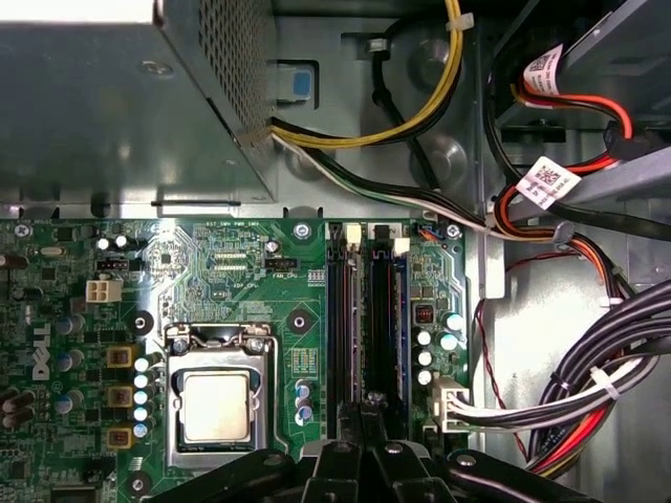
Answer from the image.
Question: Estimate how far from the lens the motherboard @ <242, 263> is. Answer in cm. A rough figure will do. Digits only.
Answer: 20

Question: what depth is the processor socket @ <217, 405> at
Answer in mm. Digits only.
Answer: 191

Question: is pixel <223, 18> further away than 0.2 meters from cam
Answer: no

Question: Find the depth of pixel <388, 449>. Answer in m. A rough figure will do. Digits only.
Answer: 0.11

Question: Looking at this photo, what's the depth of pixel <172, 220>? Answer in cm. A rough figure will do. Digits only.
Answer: 20

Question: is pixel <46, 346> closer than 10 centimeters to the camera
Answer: no

